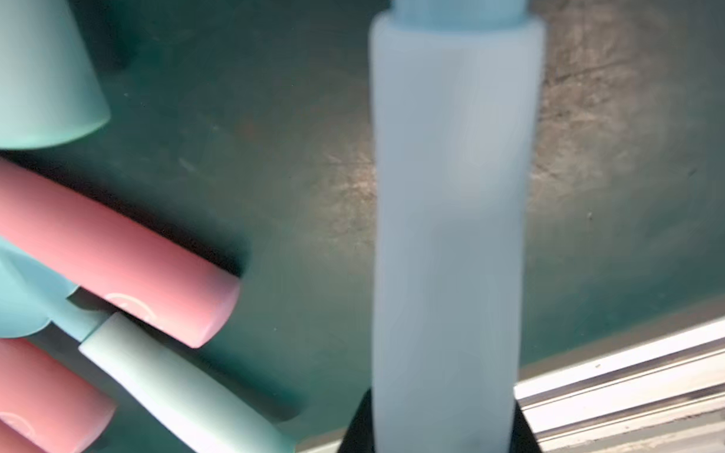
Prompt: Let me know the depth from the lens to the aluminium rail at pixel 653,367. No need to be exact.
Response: 6 inches.

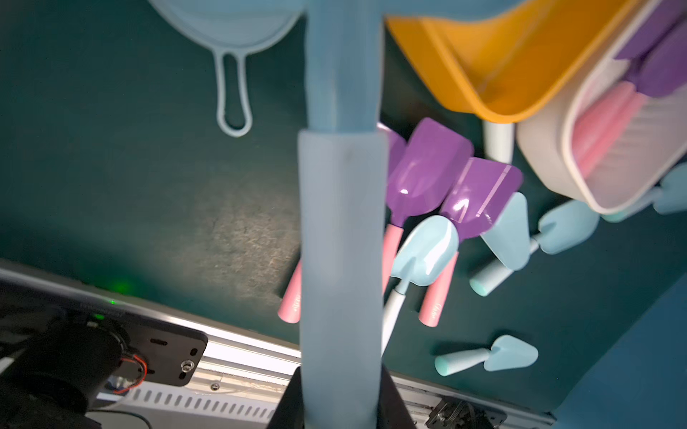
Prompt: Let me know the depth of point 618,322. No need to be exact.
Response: 20 inches.

